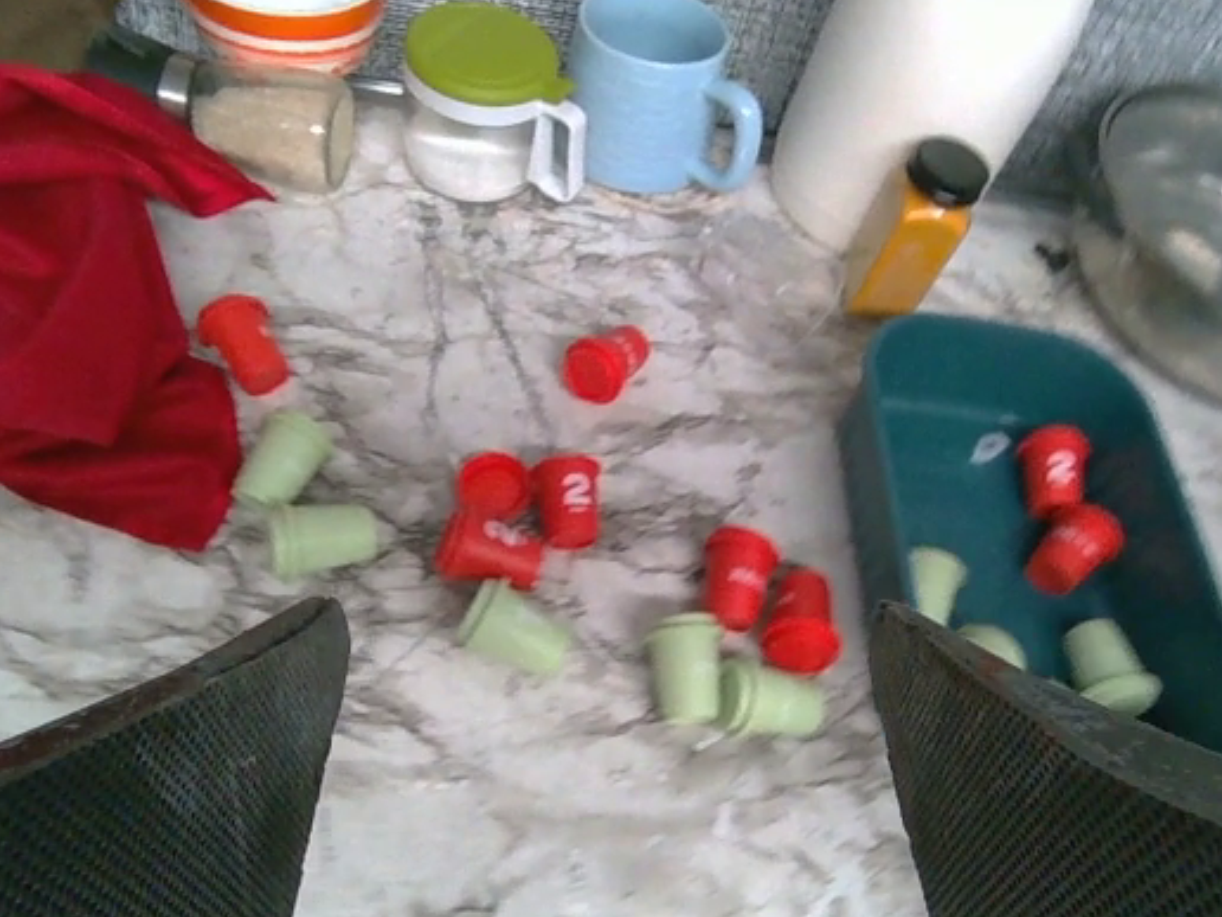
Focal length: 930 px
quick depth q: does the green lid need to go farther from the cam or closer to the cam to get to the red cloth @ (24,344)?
Closer.

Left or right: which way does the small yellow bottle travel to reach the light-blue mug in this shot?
Left.

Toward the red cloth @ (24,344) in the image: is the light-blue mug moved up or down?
Down.

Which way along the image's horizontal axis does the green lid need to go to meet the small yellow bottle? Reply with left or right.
Right.

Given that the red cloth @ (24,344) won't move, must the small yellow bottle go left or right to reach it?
Left.

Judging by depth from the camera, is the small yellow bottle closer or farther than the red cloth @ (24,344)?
Farther.

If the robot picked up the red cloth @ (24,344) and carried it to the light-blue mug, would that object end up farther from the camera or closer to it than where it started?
Farther.

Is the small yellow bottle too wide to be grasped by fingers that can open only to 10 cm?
No.

